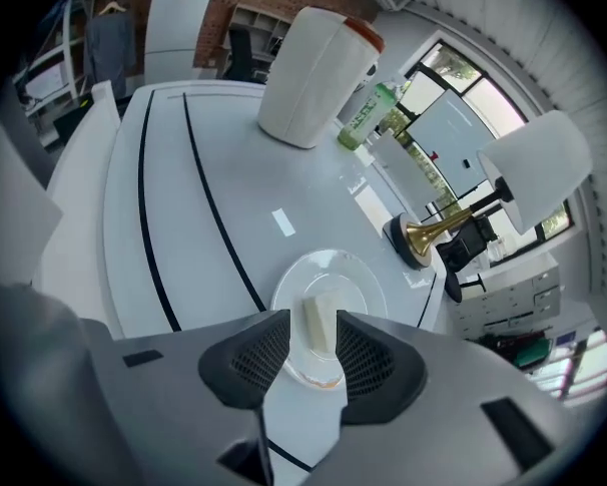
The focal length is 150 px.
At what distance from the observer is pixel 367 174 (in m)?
0.32

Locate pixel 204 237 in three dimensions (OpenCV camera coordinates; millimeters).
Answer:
(-92, -4, 129)

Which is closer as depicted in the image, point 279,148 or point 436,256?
point 279,148

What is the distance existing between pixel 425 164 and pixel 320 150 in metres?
2.80

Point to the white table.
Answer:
(189, 193)

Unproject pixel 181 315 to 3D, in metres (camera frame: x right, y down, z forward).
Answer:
(-0.098, 0.058, 0.098)

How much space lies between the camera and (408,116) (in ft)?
5.74

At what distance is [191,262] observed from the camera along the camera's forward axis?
117mm

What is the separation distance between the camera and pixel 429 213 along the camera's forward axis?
70.21 inches

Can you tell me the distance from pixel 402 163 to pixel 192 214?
28.16 inches

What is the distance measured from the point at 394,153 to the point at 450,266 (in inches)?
67.52

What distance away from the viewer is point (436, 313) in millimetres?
249

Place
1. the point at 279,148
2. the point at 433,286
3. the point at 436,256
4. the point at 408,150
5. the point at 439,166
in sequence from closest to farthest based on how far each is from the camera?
the point at 279,148 → the point at 433,286 → the point at 436,256 → the point at 439,166 → the point at 408,150

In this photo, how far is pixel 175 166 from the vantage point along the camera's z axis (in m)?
0.14

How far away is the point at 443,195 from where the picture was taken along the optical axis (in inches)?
74.05

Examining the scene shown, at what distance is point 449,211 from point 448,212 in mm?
24

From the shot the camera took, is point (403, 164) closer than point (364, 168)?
No

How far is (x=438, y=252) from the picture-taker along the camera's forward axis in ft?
4.31
